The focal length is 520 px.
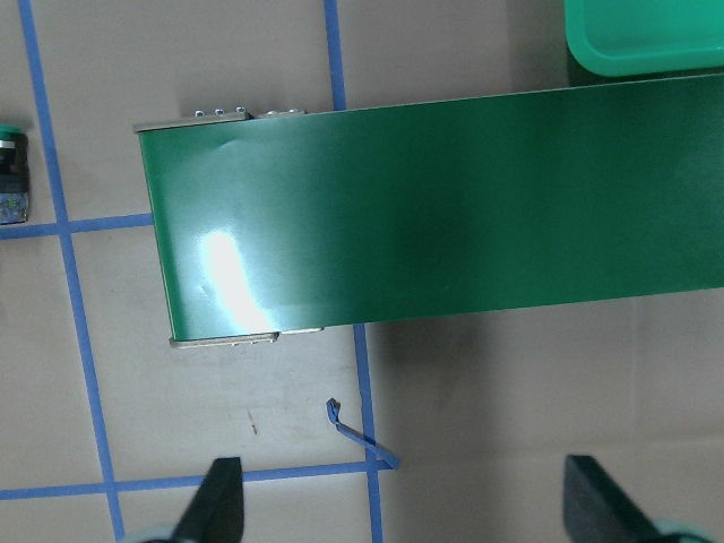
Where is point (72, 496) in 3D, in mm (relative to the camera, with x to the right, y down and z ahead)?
(-271, 208, 480)

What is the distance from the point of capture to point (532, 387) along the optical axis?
0.46 metres

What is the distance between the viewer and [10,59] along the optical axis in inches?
16.39

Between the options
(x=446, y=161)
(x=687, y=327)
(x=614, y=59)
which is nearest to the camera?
(x=446, y=161)

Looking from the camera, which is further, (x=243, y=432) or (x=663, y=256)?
(x=243, y=432)

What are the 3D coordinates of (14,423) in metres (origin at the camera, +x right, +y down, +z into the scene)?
(-0.317, 0.137, 0.468)

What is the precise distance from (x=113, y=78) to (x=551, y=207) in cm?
35.4

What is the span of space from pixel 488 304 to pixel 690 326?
0.21 metres

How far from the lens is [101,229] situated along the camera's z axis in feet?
1.44

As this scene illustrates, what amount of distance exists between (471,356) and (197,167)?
27.3 cm

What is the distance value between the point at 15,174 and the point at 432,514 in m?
0.46

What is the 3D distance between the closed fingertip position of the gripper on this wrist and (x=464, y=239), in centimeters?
23.1

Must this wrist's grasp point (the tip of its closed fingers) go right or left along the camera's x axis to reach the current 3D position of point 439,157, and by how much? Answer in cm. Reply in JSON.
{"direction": "right", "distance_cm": 3.8}

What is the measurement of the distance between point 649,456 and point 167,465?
0.44 meters

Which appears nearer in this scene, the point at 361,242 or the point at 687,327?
the point at 361,242

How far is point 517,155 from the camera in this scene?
36.0 cm

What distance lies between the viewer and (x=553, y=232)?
368 millimetres

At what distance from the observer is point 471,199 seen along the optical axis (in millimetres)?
365

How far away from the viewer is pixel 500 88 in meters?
0.42

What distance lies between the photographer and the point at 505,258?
0.37 m

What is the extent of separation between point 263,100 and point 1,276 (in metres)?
0.27

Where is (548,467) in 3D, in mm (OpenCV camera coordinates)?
(165, 180, 477)

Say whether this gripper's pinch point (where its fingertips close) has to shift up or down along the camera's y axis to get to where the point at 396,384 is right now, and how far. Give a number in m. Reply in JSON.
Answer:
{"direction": "down", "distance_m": 0.042}

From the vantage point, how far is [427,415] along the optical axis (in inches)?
18.43

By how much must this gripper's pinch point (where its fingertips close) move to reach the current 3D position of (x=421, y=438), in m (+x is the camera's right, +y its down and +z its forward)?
(0.037, 0.092, 0.311)

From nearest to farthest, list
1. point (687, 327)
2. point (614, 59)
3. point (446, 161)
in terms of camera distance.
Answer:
1. point (446, 161)
2. point (614, 59)
3. point (687, 327)

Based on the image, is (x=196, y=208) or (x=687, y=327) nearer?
(x=196, y=208)
